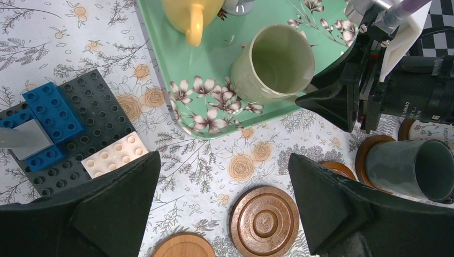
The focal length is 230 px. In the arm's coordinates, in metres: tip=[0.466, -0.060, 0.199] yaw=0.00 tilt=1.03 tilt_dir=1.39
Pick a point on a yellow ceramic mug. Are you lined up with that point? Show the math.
Yellow ceramic mug: at (189, 13)
Where the gripper would land if lowered vertically: (189, 160)
Gap right in the image ≈ -0.015 m
Gap up in the image ≈ 0.162 m
Image right, in the arm's axes = (cos(yaw), sin(yaw)) = (cos(0.00), sin(0.00)) = (1.000, 0.000)
Image up, in the arm's axes = (-sin(yaw), cos(yaw)) = (0.000, 1.000)
Move = gap right * image right + gap up * image up = -0.015 * (1.000, 0.000) + 0.162 * (0.000, 1.000) = (-0.015, 0.162) m
Goal = tip + move = (0.466, -0.060) + (-0.015, 0.162) = (0.451, 0.102) m
Distance to move = sqrt((-0.015)^2 + 0.162^2) = 0.163 m
Lined up (within 0.02 m)? 0.163 >= 0.02, so no
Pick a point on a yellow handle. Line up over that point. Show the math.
Yellow handle: at (194, 32)
Where the gripper would land if lowered vertically: (189, 160)
Gap right in the image ≈ -0.010 m (measured parallel to the ground, though from here the point appears right of the landing spot)
Gap up in the image ≈ 0.134 m
Image right, in the arm's axes = (cos(yaw), sin(yaw)) = (cos(0.00), sin(0.00)) = (1.000, 0.000)
Image up, in the arm's axes = (-sin(yaw), cos(yaw)) = (0.000, 1.000)
Move = gap right * image right + gap up * image up = -0.010 * (1.000, 0.000) + 0.134 * (0.000, 1.000) = (-0.010, 0.134) m
Goal = tip + move = (0.466, -0.060) + (-0.010, 0.134) = (0.456, 0.074) m
Distance to move = sqrt((-0.010)^2 + 0.134^2) = 0.134 m
Lined up before moving (within 0.02 m)? 0.134 >= 0.02, so no
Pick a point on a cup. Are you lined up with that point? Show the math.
Cup: at (409, 165)
Where the gripper would land if lowered vertically: (189, 160)
Gap right in the image ≈ 0.301 m
Gap up in the image ≈ -0.007 m
Image right, in the arm's axes = (cos(yaw), sin(yaw)) = (cos(0.00), sin(0.00)) = (1.000, 0.000)
Image up, in the arm's axes = (-sin(yaw), cos(yaw)) = (0.000, 1.000)
Move = gap right * image right + gap up * image up = 0.301 * (1.000, 0.000) + (-0.007) * (0.000, 1.000) = (0.301, -0.007) m
Goal = tip + move = (0.466, -0.060) + (0.301, -0.007) = (0.767, -0.067) m
Distance to move = sqrt(0.301^2 + (-0.007)^2) = 0.301 m
Lined up (within 0.02 m)? 0.301 >= 0.02, so no
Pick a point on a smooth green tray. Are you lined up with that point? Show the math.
Smooth green tray: at (209, 109)
Where the gripper would land if lowered vertically: (189, 160)
Gap right in the image ≈ 0.026 m
Gap up in the image ≈ 0.073 m
Image right, in the arm's axes = (cos(yaw), sin(yaw)) = (cos(0.00), sin(0.00)) = (1.000, 0.000)
Image up, in the arm's axes = (-sin(yaw), cos(yaw)) = (0.000, 1.000)
Move = gap right * image right + gap up * image up = 0.026 * (1.000, 0.000) + 0.073 * (0.000, 1.000) = (0.026, 0.073) m
Goal = tip + move = (0.466, -0.060) + (0.026, 0.073) = (0.492, 0.013) m
Distance to move = sqrt(0.026^2 + 0.073^2) = 0.077 m
Lined up (within 0.02 m)? 0.077 >= 0.02, so no
